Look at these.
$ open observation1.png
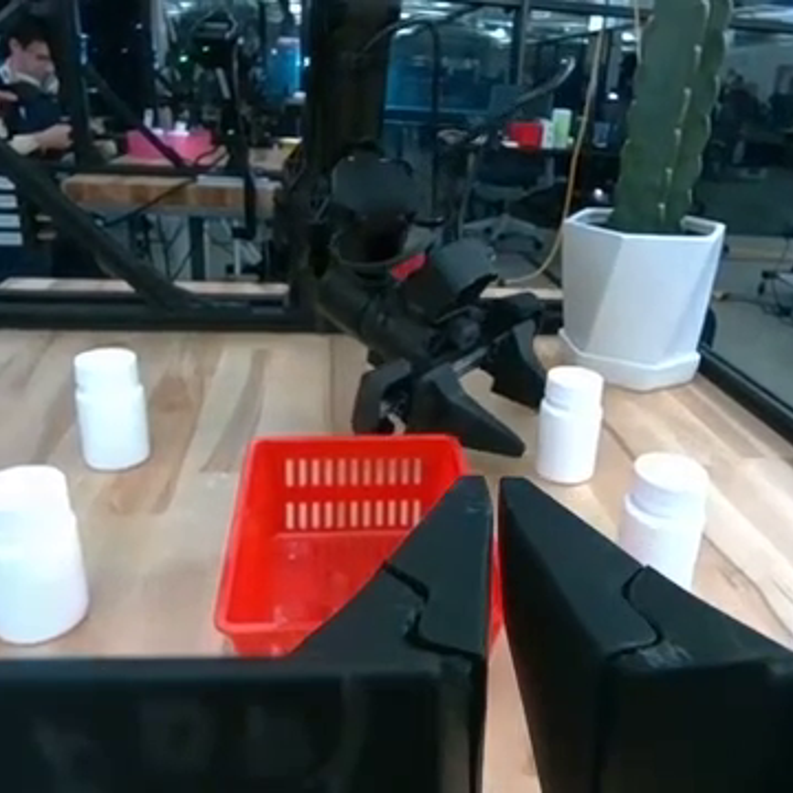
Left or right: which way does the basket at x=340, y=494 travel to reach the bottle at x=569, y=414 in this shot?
right
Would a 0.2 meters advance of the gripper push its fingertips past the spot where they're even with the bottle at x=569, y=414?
no
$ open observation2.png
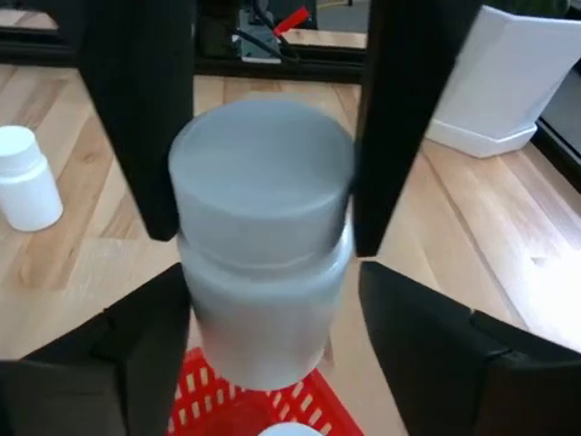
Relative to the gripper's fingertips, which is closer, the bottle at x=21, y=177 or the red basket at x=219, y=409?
the red basket
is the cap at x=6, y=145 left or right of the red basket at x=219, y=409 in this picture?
left
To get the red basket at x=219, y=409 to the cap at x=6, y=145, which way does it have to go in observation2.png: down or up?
up
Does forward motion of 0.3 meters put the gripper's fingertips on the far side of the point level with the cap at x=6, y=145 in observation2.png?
yes
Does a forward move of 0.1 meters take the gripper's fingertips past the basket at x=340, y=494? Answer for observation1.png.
no
